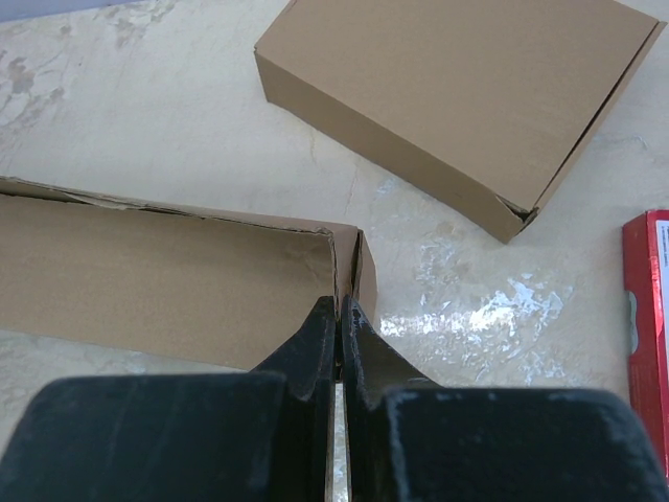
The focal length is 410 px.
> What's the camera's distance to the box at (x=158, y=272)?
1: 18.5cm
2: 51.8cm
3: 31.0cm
1
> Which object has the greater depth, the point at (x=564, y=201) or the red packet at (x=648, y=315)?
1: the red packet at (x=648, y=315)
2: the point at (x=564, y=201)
2
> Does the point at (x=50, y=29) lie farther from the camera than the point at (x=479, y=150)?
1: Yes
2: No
1
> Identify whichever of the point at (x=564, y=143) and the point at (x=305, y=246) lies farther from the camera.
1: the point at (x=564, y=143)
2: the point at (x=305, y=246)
1
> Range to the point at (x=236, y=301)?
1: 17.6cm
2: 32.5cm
1
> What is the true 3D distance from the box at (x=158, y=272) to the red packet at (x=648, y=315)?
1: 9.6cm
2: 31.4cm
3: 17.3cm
2
